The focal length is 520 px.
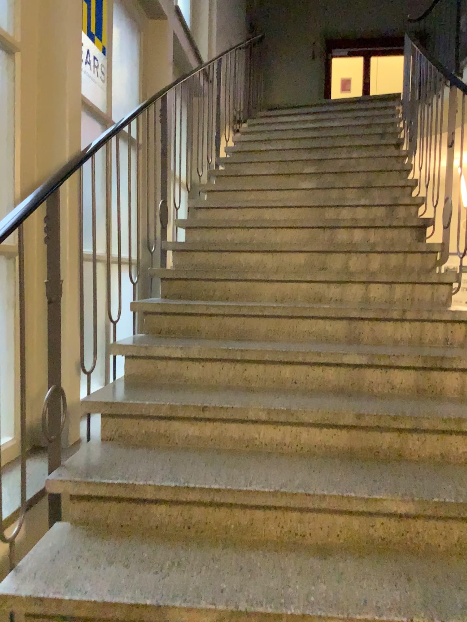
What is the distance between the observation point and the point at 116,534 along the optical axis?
1.55 meters

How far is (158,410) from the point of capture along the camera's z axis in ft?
6.19

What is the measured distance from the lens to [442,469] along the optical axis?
1.73m

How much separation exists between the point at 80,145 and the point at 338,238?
1595 mm

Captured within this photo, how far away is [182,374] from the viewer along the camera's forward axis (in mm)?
2123

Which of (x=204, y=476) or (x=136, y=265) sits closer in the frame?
(x=204, y=476)

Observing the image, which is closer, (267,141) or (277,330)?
(277,330)

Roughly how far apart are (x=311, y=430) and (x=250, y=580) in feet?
1.98

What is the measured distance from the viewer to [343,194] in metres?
3.72

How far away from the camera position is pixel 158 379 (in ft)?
6.97

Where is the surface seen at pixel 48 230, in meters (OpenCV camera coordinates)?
(-0.59, -0.24, 1.67)

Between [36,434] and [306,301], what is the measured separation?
1354 millimetres

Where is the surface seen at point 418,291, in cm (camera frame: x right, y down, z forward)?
(91, -6, 254)

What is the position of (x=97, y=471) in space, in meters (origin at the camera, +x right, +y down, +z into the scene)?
(-0.44, 0.54, 1.66)

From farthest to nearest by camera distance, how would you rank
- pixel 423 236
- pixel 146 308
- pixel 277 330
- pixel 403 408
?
pixel 423 236
pixel 146 308
pixel 277 330
pixel 403 408

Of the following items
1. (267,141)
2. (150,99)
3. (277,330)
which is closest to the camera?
(277,330)

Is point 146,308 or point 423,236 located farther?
point 423,236

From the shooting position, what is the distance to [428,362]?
2070mm

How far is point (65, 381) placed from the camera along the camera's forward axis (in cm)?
170

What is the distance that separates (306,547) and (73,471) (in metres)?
0.77

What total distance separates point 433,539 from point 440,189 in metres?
2.21

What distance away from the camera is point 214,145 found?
14.6 ft

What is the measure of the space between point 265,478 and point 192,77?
343 centimetres
